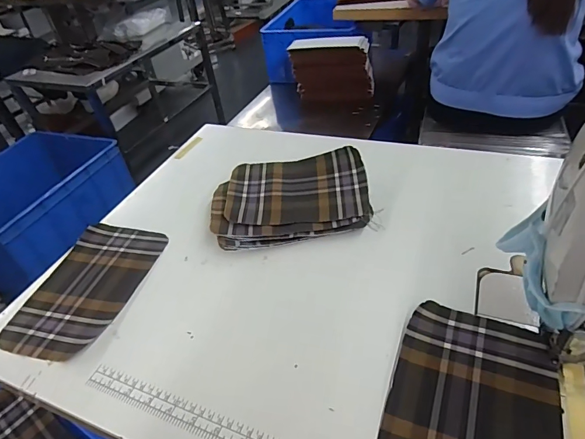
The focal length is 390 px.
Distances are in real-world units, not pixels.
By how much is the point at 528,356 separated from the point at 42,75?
199.3 centimetres

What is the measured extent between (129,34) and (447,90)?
4.934 feet

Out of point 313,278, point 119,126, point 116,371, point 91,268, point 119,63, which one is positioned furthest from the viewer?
point 119,126

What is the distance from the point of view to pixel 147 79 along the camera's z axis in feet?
7.538

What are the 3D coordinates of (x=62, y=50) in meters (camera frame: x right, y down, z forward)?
(-1.002, -0.735, 1.698)

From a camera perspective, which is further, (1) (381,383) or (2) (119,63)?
(2) (119,63)

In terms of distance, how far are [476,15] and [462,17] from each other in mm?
35

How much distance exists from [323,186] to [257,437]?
33.2cm

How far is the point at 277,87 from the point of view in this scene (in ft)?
5.028

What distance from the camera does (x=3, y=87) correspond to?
2.214m

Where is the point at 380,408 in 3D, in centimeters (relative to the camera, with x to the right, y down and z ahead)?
(7.6, 16.3, 33.7)

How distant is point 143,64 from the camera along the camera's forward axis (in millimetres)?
2321

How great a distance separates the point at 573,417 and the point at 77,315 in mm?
497

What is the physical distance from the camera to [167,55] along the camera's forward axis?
2540mm

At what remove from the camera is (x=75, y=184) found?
1439 millimetres

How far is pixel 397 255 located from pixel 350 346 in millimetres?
133

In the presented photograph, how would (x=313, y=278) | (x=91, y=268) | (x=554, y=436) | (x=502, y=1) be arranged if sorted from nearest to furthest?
(x=554, y=436) < (x=313, y=278) < (x=91, y=268) < (x=502, y=1)

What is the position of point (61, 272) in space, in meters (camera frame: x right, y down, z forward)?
(-0.303, 0.069, 0.513)

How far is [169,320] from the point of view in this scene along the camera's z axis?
1.425 feet

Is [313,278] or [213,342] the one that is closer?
[213,342]

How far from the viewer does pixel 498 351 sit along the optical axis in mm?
362

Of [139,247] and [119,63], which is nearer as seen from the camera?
[139,247]

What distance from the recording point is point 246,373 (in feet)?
1.240
